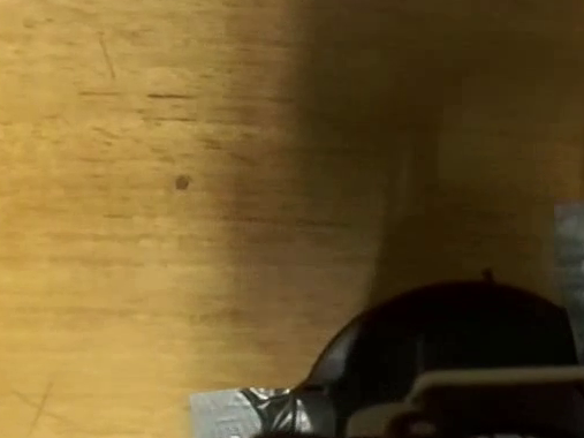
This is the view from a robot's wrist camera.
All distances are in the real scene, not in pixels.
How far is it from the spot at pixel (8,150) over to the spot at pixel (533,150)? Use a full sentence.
Between the spot at pixel (8,150) and the spot at pixel (533,150), the distance is 14.6 cm.

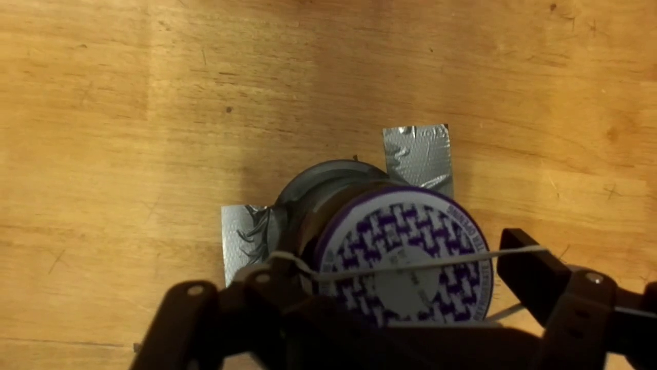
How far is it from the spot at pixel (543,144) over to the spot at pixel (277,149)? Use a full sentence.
Between the spot at pixel (543,144) and the spot at pixel (277,149), the distance is 19.7 cm.

